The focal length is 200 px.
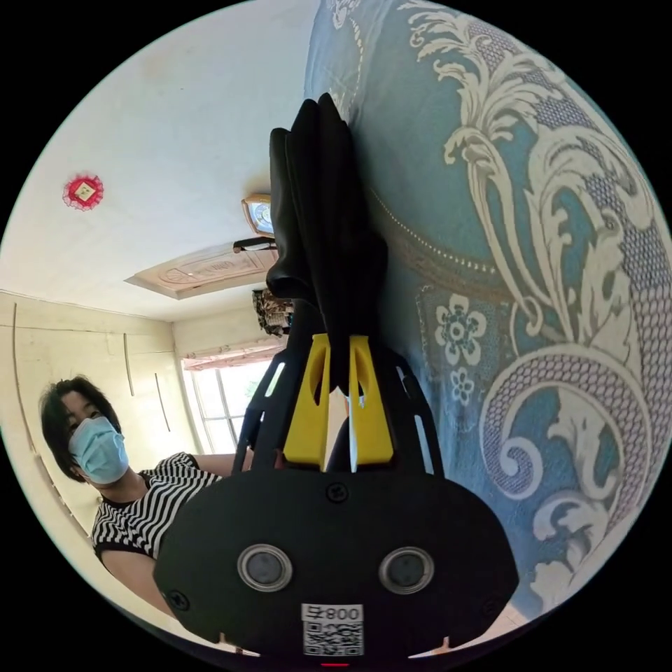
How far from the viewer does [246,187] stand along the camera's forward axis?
0.718 m

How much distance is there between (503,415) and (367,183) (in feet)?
0.696

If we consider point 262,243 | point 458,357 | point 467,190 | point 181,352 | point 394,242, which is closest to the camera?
point 467,190

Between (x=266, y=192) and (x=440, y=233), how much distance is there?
107.2 cm

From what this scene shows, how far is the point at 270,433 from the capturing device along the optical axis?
6.5 centimetres

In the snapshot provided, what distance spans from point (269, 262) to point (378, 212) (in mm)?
1982

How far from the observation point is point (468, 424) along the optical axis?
0.278ft

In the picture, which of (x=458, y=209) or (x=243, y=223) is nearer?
(x=458, y=209)

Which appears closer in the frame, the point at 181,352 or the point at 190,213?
the point at 190,213

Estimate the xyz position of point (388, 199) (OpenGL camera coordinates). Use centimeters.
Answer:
(4.0, 11.4, -13.0)

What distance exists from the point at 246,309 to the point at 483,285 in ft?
11.015

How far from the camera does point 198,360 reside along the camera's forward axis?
2.879m

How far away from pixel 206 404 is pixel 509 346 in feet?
13.827

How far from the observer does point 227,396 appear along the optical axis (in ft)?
10.497

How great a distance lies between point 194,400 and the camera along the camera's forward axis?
305.3cm

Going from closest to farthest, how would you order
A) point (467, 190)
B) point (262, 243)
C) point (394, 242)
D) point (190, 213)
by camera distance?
point (467, 190), point (394, 242), point (190, 213), point (262, 243)

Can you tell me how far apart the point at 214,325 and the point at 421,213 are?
355.7 centimetres

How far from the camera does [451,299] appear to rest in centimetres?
9.2

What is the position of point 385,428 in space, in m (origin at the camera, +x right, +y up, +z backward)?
(0.018, -0.032, -0.068)

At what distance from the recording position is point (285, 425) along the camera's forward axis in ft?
0.226

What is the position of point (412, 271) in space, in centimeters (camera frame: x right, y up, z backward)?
(5.1, 4.8, -12.4)

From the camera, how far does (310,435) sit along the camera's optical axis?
66mm

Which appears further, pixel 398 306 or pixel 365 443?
pixel 398 306
